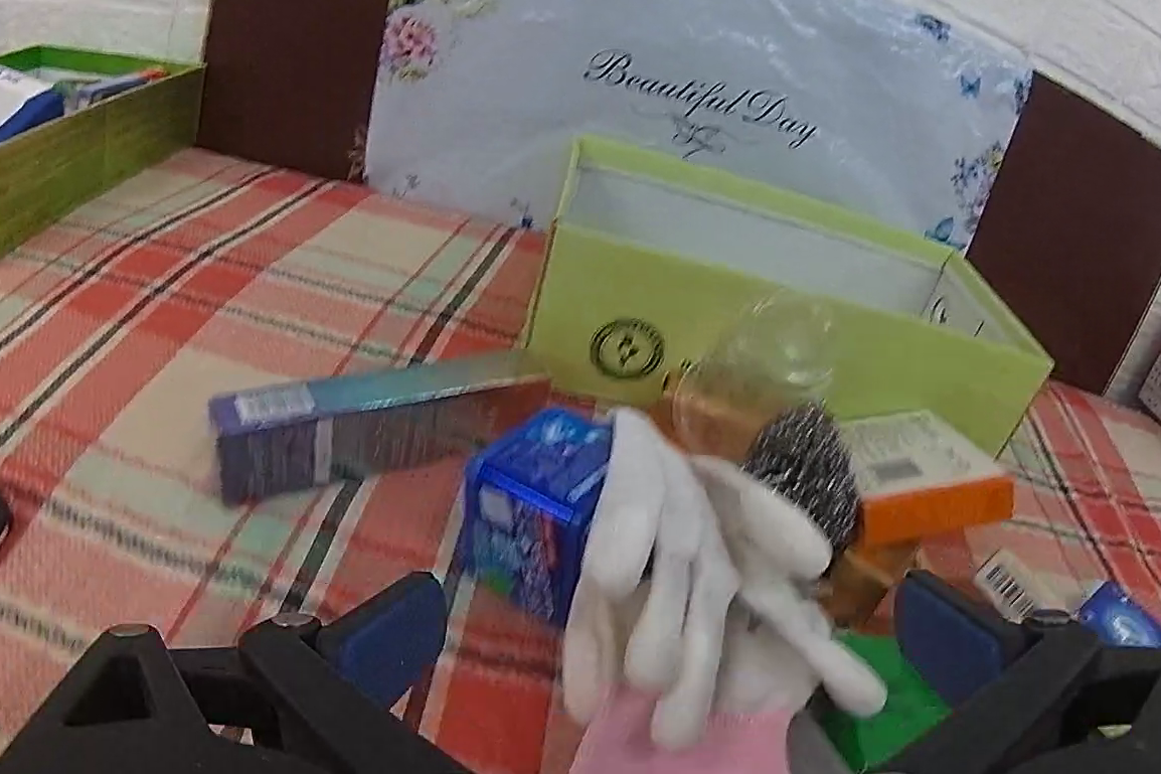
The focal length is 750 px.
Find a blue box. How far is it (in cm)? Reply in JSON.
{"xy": [534, 510], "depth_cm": 22.4}
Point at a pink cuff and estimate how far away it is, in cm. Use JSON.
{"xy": [689, 761], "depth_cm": 19.4}
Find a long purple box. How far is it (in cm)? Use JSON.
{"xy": [358, 435], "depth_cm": 26.2}
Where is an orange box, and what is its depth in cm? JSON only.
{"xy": [932, 485], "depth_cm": 28.0}
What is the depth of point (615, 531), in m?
0.210
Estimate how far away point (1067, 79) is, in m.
0.506
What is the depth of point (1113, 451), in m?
0.508
